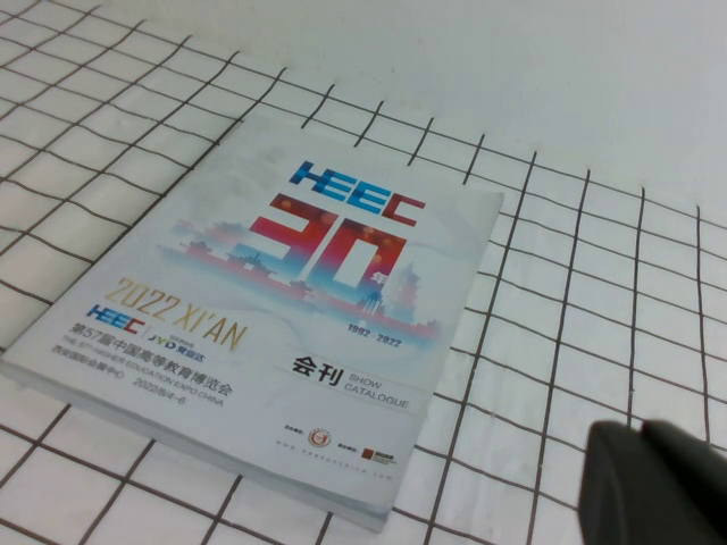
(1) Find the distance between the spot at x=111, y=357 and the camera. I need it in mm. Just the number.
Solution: 373
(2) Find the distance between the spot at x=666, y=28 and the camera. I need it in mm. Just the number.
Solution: 523
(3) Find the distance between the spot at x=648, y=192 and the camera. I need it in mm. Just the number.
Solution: 607
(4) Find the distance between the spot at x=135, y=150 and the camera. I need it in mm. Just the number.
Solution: 517
